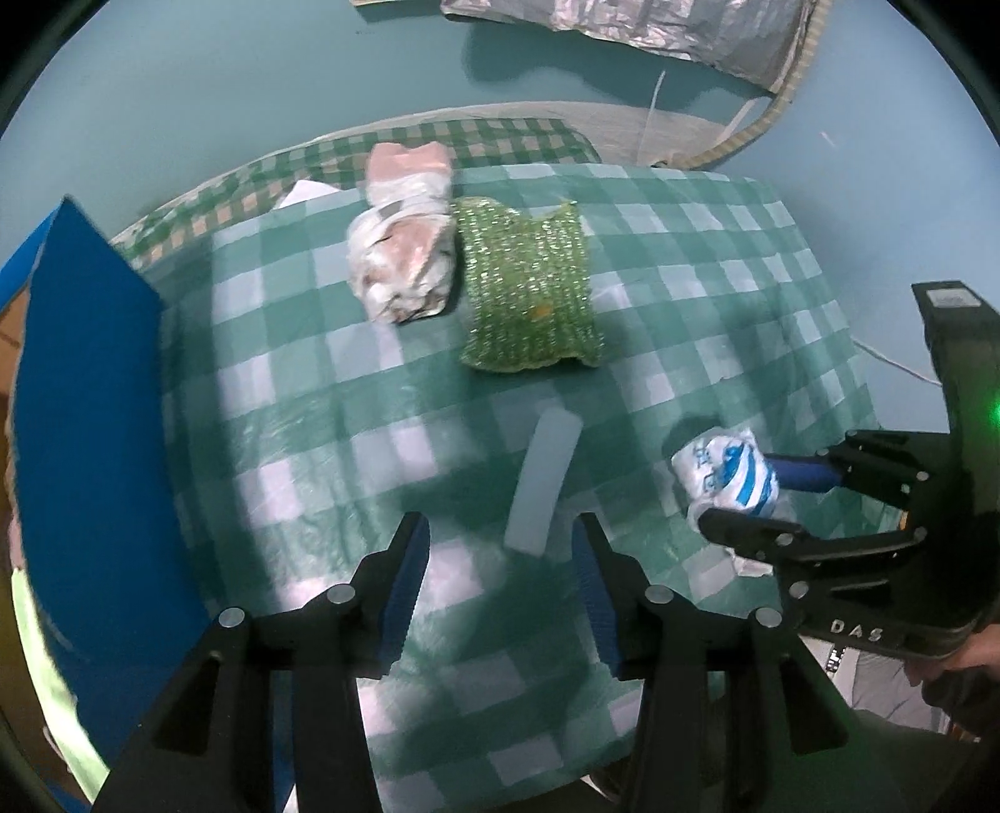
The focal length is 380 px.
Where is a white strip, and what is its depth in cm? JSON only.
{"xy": [557, 433], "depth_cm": 18.1}
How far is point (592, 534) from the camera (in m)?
0.104
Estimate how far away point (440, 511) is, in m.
0.173
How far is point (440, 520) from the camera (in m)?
0.173
